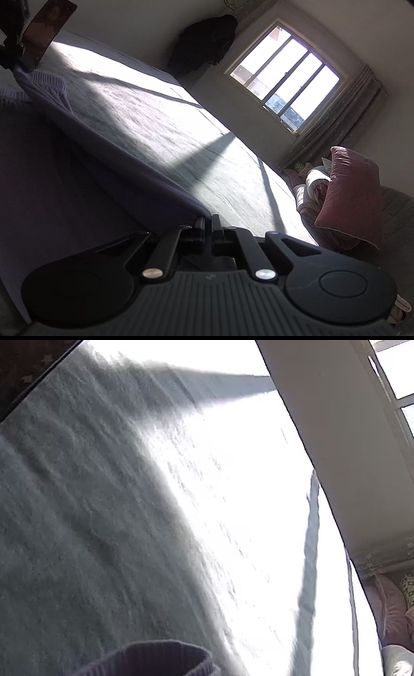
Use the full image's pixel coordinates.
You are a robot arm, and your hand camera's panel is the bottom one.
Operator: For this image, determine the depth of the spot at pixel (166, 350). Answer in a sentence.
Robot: The spot at pixel (166, 350) appears at a camera distance of 53.6 cm.
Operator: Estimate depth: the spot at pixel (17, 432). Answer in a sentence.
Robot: The estimated depth of the spot at pixel (17, 432) from the camera is 23.2 cm.
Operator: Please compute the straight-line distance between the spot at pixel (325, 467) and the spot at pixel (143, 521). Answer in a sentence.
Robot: The direct distance between the spot at pixel (325, 467) and the spot at pixel (143, 521) works out to 242.5 cm.
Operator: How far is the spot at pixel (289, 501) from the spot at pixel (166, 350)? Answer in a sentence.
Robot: From the spot at pixel (289, 501) to the spot at pixel (166, 350) it is 43.6 cm.
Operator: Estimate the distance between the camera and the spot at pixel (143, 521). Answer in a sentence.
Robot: The spot at pixel (143, 521) lies at roughly 30.9 cm from the camera.
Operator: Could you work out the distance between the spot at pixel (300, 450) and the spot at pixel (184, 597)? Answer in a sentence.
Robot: The direct distance between the spot at pixel (300, 450) and the spot at pixel (184, 597) works out to 123.0 cm.
